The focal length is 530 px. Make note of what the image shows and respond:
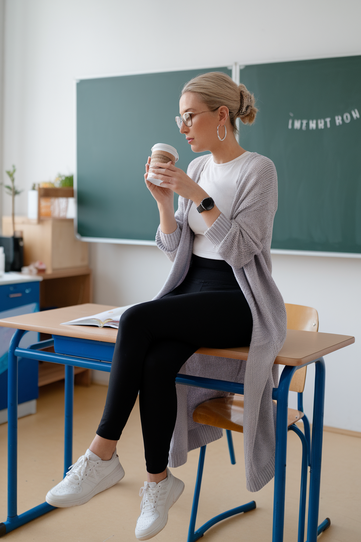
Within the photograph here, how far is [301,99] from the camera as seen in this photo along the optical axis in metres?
2.78

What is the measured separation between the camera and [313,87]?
108 inches

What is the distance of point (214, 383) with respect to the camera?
1527 mm

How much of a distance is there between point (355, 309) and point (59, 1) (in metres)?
2.73

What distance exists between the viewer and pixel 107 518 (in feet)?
6.59

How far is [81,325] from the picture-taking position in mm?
1728

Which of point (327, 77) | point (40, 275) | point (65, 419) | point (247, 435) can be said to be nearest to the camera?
point (247, 435)

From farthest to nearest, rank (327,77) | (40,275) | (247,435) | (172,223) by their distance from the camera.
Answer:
(40,275) → (327,77) → (172,223) → (247,435)

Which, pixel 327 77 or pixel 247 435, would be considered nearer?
pixel 247 435

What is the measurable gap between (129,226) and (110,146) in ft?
1.69

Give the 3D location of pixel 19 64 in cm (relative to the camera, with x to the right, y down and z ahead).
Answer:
(-112, -144, 369)

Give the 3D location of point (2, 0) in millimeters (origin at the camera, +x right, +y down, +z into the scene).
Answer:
(-1230, -1866, 3654)

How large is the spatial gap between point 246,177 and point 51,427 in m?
1.91

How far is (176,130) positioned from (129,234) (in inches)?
27.5

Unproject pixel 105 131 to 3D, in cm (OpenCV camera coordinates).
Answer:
(-47, -88, 334)

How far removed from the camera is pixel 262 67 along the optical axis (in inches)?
113

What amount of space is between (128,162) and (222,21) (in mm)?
975

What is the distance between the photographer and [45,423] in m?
2.93

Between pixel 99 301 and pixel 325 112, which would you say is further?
pixel 99 301

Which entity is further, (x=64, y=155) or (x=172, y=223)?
(x=64, y=155)

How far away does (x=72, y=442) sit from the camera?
213cm

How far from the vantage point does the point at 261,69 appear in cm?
287

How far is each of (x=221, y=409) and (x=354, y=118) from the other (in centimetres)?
168
